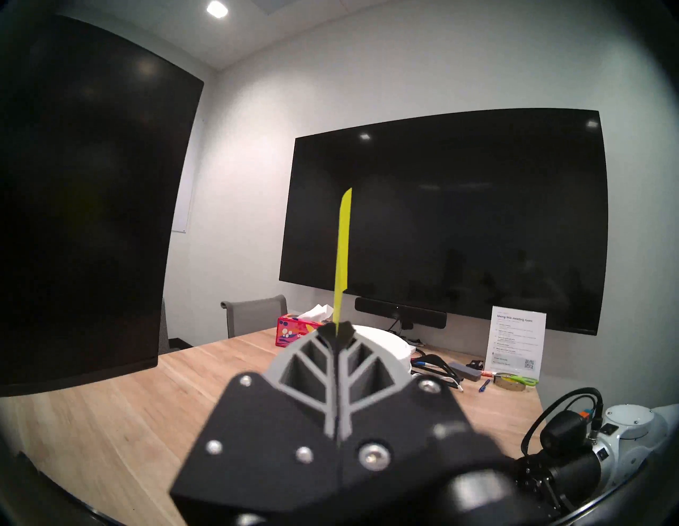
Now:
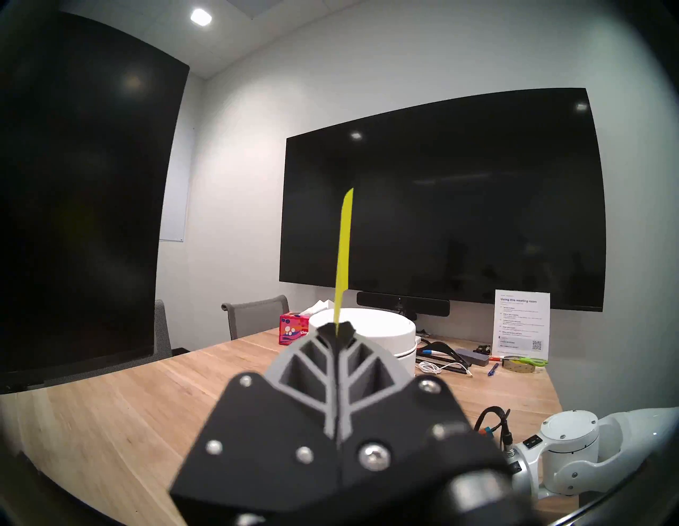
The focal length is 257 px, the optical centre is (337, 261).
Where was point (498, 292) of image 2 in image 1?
[495, 308]
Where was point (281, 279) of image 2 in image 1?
[281, 278]
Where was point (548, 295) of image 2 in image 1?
[544, 315]
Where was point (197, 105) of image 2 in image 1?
[208, 97]
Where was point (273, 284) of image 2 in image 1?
[272, 283]
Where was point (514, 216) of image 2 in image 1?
[517, 234]
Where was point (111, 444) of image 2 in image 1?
[109, 441]
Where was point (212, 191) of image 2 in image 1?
[217, 184]
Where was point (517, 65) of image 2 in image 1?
[531, 81]
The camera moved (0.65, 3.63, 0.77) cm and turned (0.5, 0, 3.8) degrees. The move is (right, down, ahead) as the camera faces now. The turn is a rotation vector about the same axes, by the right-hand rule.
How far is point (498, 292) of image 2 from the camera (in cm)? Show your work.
Same point in image 1: (495, 308)
Lens distortion: too large to triangulate
Estimated depth ≈ 101.6 cm
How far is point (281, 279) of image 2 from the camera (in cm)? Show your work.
Same point in image 1: (281, 278)
Lens distortion: small
Without the rotation = (281, 278) rotated by (-0.5, 0, -3.8) degrees = (282, 284)
Shift in y = 284 − 279 = 5 px, too small to triangulate
Estimated depth ≈ 164.3 cm
